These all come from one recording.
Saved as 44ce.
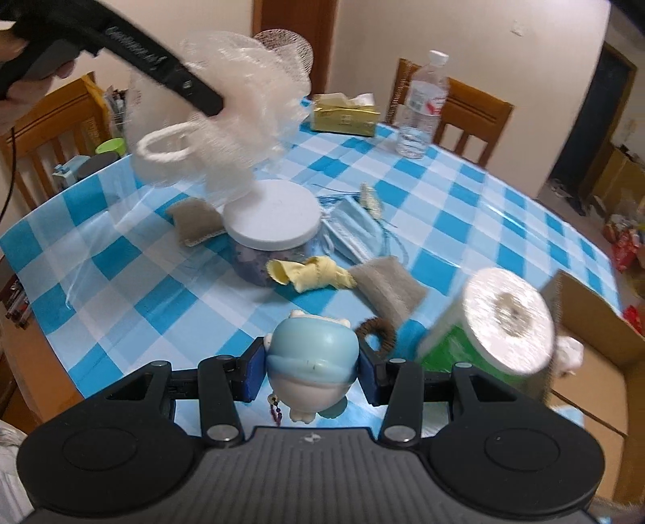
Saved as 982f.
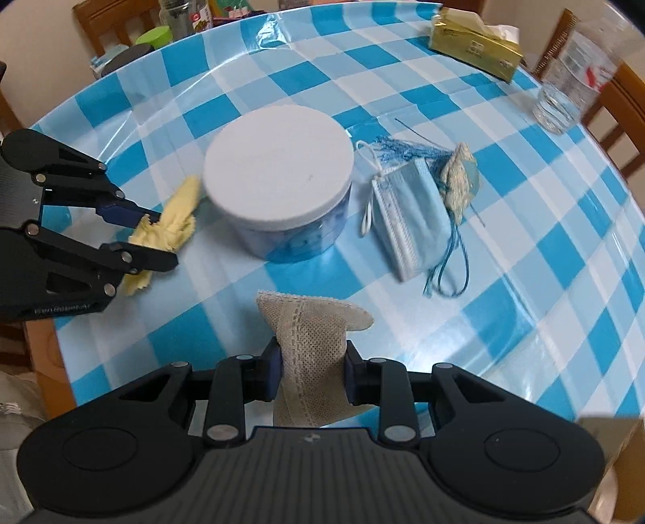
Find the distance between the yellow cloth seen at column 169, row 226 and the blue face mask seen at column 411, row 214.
6.9 inches
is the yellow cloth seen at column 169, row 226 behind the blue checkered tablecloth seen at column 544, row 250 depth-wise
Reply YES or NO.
NO
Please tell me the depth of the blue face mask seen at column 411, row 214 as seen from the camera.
8.2 inches
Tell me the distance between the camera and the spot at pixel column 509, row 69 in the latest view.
11.1 inches
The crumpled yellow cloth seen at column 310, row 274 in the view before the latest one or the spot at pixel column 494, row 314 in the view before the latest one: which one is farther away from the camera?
the crumpled yellow cloth seen at column 310, row 274 in the view before the latest one
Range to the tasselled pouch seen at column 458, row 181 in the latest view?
8.4 inches
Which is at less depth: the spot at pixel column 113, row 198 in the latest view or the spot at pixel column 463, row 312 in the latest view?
the spot at pixel column 113, row 198 in the latest view
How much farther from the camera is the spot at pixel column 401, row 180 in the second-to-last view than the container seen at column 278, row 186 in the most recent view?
12.3 inches
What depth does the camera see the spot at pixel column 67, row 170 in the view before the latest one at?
12.2 inches
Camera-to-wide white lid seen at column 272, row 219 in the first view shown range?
11.1 inches
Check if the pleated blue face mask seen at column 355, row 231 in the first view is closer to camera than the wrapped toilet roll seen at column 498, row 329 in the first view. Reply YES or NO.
NO
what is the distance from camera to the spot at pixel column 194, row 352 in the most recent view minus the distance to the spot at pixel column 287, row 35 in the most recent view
-4.2 inches
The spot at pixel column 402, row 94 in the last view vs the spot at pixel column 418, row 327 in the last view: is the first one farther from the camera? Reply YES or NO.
YES
